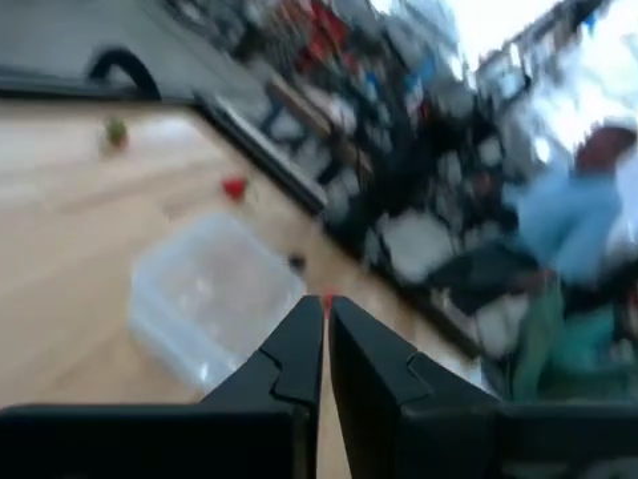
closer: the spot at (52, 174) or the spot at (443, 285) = The spot at (52, 174).
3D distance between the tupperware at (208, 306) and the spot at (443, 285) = 491 millimeters.
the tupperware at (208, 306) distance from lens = 386 millimeters.
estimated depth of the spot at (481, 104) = 601 millimeters.
